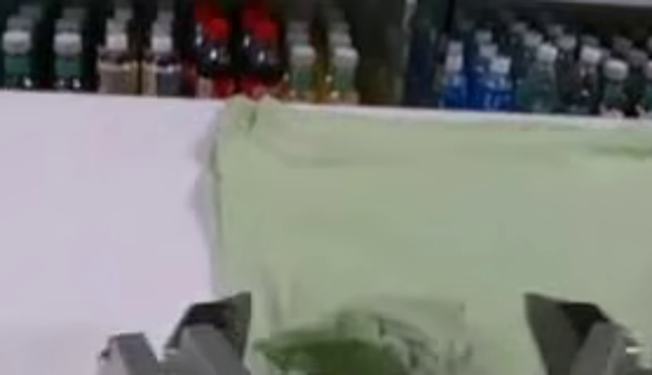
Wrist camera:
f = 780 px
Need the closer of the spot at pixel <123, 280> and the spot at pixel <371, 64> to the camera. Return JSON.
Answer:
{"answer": "spot at pixel <123, 280>"}
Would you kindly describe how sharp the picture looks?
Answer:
The picture is rather blurry and lacks fine detail.
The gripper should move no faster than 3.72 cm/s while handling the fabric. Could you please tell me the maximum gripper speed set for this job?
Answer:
3.72 cm/s
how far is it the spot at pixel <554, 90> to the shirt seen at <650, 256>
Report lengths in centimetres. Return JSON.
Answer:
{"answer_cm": 97.4}
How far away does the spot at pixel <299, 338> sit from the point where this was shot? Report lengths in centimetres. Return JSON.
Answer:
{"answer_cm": 30.1}
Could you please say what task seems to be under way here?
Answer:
The gripper seems to be handling or folding a piece of green fabric.
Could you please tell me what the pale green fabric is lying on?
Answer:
The pale green fabric is lying on a white surface.
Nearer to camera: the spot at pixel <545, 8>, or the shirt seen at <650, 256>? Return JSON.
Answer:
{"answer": "shirt seen at <650, 256>"}
